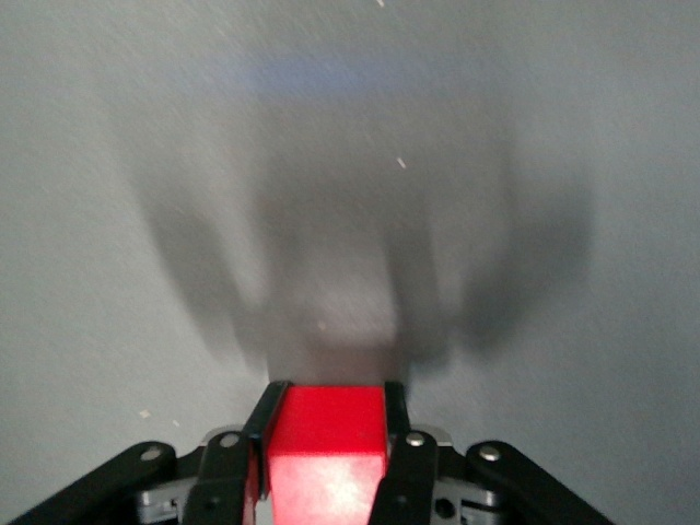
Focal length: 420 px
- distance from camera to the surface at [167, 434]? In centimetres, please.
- 16.6 cm.
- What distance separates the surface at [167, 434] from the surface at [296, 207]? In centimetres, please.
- 10.7 cm.
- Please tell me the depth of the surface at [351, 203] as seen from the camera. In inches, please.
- 5.2 in.
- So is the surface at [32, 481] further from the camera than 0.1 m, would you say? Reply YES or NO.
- YES.
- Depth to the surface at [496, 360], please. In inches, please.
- 5.9 in.
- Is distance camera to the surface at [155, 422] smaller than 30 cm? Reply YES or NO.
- YES.
